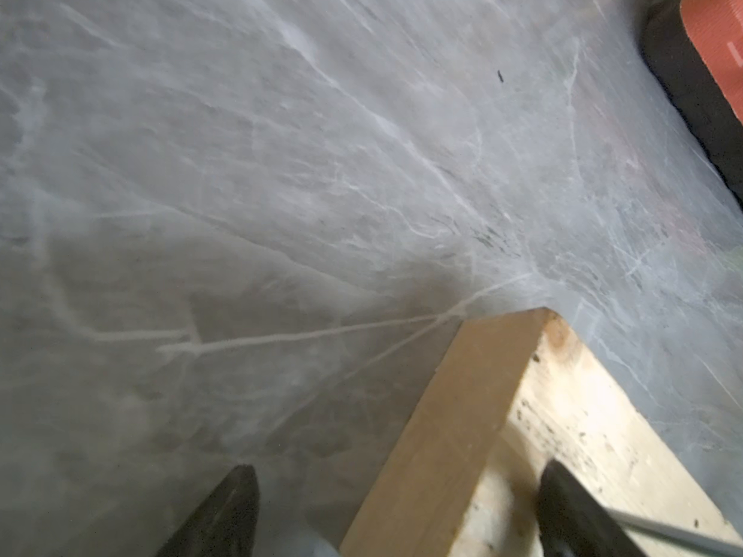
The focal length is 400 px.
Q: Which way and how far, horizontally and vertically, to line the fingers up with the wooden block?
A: 32mm right and 13mm up in the gripper's own frame.
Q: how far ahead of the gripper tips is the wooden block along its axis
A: 13mm.
